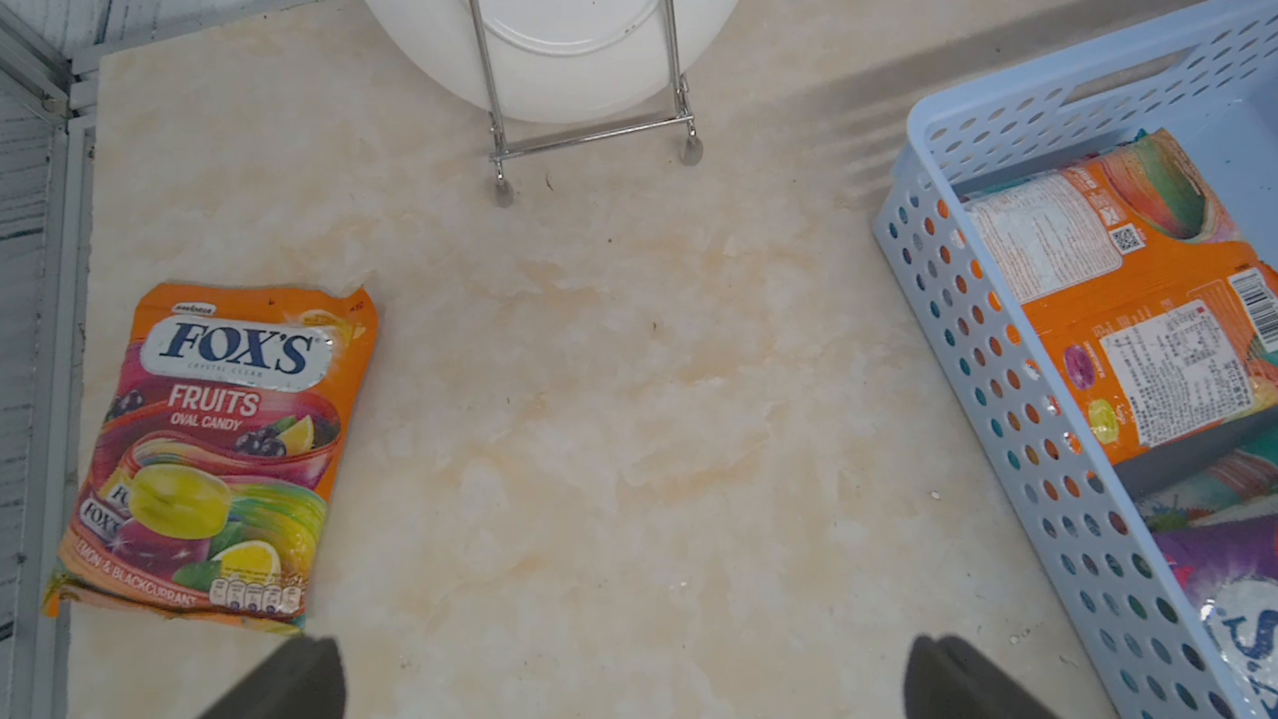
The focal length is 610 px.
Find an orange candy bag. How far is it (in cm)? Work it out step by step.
Location: (208, 488)
Edges: (104, 425), (332, 486)
Apparent span = sqrt((332 - 104)**2 + (486 - 425)**2) = 236 px
Physical span ~ 11.7 cm
Distance from the camera = focal length * physical span / apparent span = 610 * 11.7 / 236 = 30.2 cm
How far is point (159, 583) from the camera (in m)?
0.28
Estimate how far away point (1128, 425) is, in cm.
26.6
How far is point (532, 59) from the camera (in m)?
0.30
